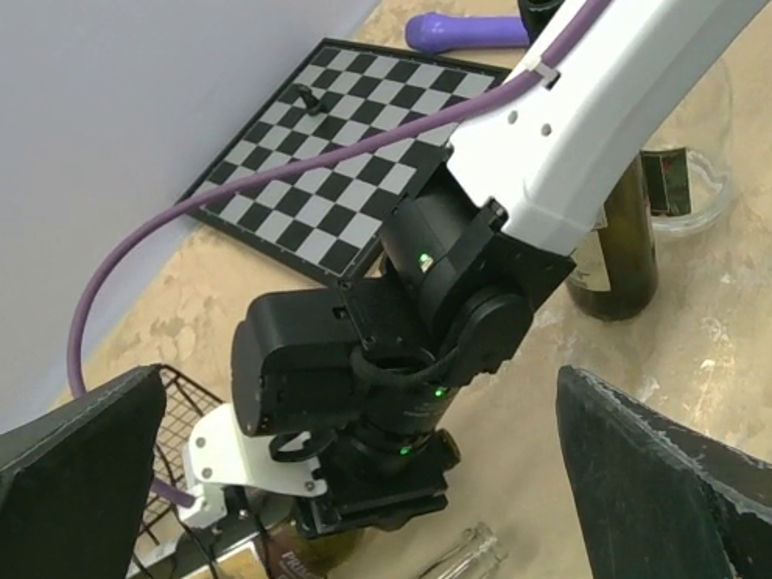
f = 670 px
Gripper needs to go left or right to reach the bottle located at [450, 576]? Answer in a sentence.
To reach the bottle located at [450, 576], the hand has to go right.
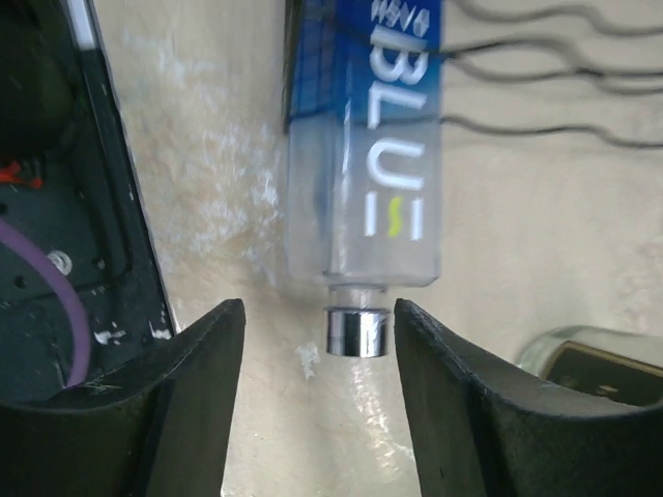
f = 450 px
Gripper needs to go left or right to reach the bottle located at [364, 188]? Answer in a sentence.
To reach the bottle located at [364, 188], the hand has to go right.
